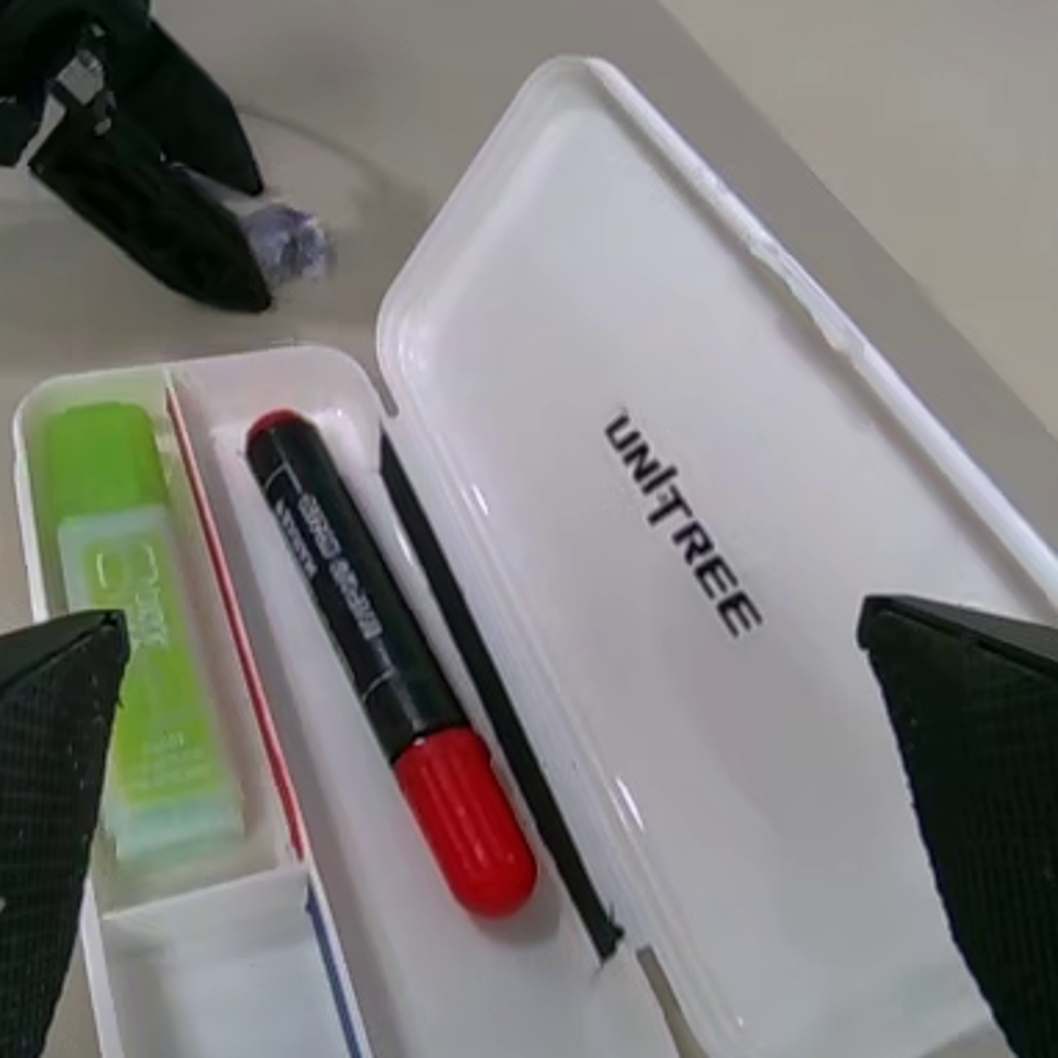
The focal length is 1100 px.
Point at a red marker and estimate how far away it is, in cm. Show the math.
Pixel: (455, 793)
Opposite edges: (353, 681), (428, 645)
Apparent size = √((428 - 353)² + (681 - 645)²) = 83 px
True size ≈ 1.6 cm
Distance from the camera = focal length × true size / apparent size = 1100 × 1.6 / 83 = 21.2 cm
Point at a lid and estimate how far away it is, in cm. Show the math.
Pixel: (668, 466)
Opposite edges: (536, 740), (921, 406)
Apparent size = √((921 - 536)² + (740 - 406)²) = 510 px
True size ≈ 8.9 cm
Distance from the camera = focal length × true size / apparent size = 1100 × 8.9 / 510 = 19.2 cm
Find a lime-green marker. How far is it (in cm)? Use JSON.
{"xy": [170, 801], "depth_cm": 19.5}
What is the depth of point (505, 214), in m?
0.246
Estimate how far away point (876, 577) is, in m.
0.164
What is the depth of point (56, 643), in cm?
8.8
